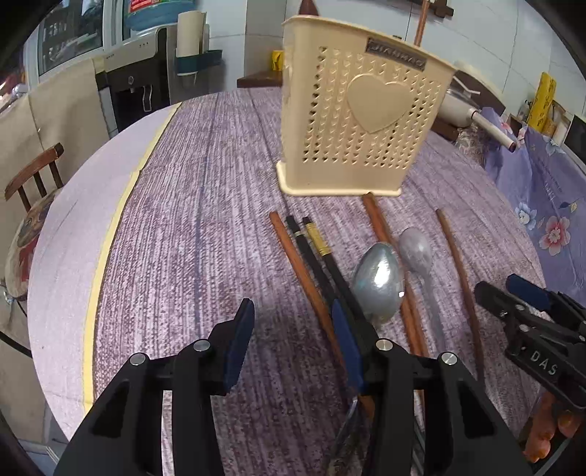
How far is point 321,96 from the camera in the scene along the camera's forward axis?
130mm

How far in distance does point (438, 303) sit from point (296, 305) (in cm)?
11.1

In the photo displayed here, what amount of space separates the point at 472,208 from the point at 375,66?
0.24 m

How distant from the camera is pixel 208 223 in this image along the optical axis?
0.17 metres

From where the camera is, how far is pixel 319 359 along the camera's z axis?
11.7 cm

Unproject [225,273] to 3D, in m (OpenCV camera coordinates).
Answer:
(-0.046, 0.019, 0.147)

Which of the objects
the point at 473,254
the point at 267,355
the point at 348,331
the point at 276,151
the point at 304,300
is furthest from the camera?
the point at 276,151

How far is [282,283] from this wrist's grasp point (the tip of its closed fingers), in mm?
21

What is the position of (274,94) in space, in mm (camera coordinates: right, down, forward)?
(-45, -353, 437)

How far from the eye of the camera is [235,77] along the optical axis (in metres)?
0.66

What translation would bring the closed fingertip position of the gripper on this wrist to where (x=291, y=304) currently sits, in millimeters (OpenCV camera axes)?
(-1, 2, 8)

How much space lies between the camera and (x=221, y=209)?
0.18 meters

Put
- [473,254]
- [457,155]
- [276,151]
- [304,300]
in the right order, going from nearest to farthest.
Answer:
[304,300] → [473,254] → [276,151] → [457,155]

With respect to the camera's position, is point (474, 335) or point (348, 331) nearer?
point (348, 331)

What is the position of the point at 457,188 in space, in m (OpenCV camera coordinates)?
(0.245, -0.086, 0.263)

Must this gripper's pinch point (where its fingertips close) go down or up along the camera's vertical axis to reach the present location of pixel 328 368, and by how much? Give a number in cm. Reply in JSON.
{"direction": "down", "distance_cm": 3.6}

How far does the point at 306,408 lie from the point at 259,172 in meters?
0.21

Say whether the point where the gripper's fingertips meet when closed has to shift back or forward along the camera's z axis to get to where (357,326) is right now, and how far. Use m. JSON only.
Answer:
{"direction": "back", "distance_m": 0.045}

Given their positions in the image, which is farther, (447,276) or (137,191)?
(137,191)

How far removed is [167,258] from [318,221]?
0.406 ft

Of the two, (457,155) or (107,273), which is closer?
(107,273)

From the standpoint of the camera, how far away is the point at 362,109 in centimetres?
14.0

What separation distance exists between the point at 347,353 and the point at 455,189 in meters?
0.31

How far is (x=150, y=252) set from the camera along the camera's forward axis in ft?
0.49

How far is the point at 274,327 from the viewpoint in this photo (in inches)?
5.02

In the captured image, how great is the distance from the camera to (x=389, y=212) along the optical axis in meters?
0.20

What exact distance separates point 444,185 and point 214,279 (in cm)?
31.1
